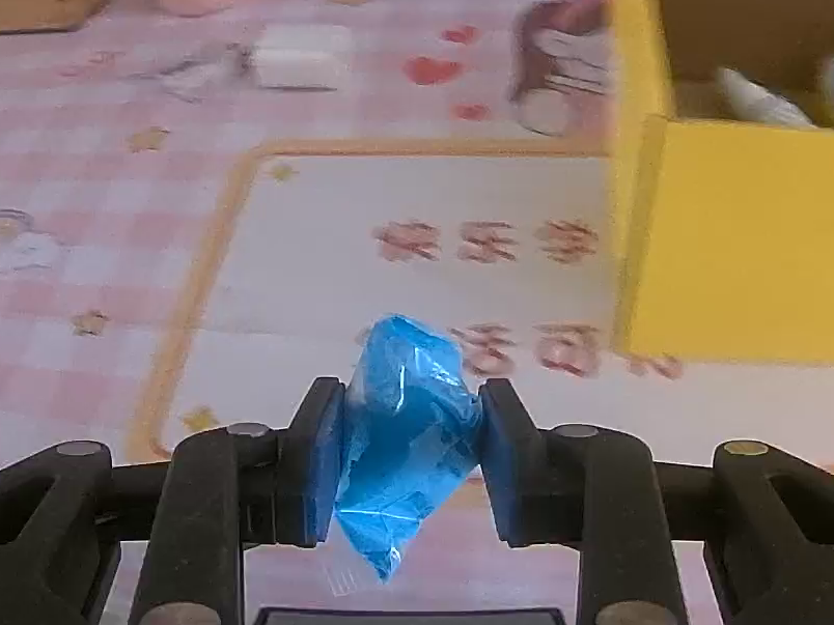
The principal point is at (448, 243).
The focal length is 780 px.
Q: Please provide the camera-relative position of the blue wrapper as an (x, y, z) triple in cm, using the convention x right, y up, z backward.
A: -0.1, -3.8, -12.9
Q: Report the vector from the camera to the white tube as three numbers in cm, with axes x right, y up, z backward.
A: 18.8, 6.1, -38.0
